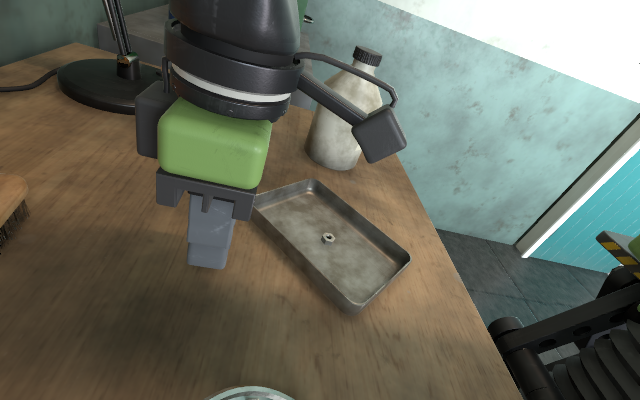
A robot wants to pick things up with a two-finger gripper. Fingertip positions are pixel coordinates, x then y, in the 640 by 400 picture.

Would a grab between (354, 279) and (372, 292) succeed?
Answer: No

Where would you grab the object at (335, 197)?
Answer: [[366, 287], [385, 307]]

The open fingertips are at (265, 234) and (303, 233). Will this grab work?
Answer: No

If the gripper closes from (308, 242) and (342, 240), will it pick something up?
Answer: Yes

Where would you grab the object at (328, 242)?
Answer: [[311, 235], [341, 250]]

